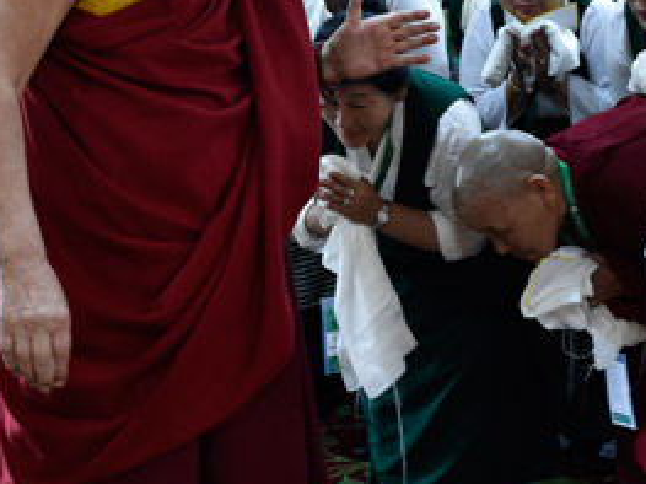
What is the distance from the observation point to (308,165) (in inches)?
74.6

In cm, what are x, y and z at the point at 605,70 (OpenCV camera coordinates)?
(69, -42, 301)

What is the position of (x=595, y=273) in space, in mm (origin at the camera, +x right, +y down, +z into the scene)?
(507, 61, 2305)

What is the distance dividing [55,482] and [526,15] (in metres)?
1.79

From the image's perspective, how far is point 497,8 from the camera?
3344 mm

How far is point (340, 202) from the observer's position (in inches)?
98.4

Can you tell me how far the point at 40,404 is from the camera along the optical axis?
1.75m

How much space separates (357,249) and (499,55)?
0.75m

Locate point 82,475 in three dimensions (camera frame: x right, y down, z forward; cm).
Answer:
(-31, 30, 174)

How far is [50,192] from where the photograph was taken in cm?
172

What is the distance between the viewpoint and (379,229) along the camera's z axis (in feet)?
8.49

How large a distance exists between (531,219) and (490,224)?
8 centimetres

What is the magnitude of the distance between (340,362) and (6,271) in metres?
1.14

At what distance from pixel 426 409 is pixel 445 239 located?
1.25ft

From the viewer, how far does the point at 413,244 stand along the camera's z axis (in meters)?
2.57

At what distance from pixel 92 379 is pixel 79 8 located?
480 millimetres

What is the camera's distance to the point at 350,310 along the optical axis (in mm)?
2562

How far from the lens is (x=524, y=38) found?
2.96 meters
